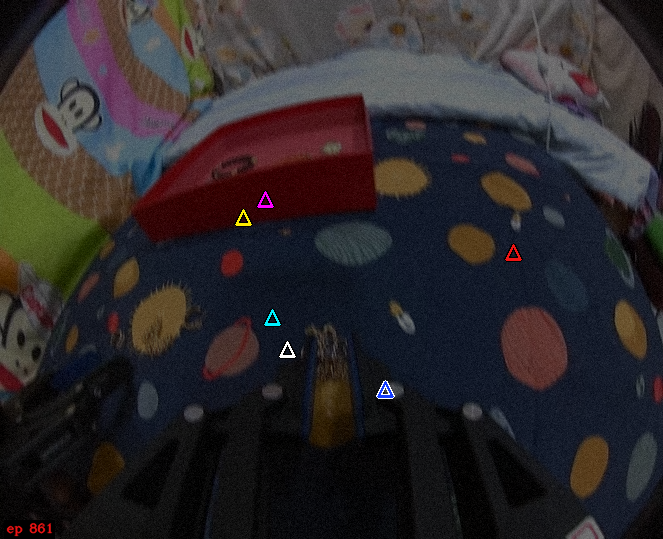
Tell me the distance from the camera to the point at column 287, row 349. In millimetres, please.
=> 133
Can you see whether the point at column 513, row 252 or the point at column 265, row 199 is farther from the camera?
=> point at column 265, row 199
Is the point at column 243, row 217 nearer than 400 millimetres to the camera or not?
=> yes
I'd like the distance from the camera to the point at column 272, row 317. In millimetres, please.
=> 147
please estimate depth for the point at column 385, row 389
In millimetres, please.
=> 77
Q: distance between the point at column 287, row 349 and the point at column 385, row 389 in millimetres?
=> 70
